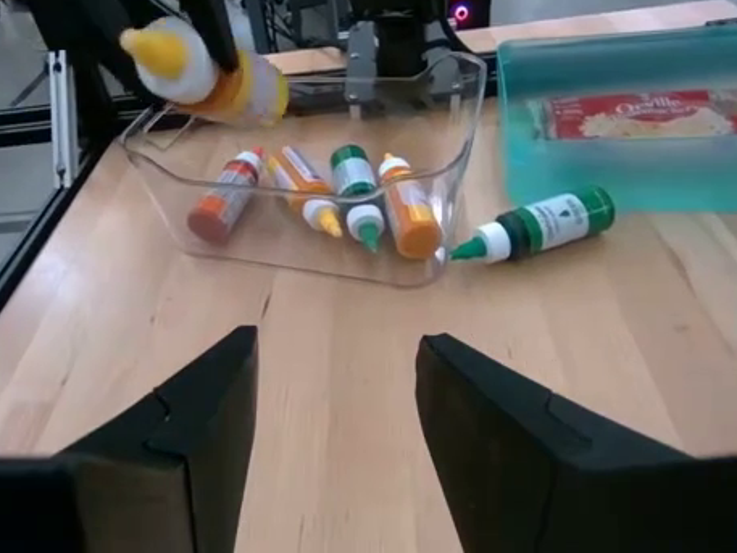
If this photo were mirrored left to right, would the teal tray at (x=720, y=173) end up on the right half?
No.

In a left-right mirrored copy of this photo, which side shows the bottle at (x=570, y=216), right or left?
Left.

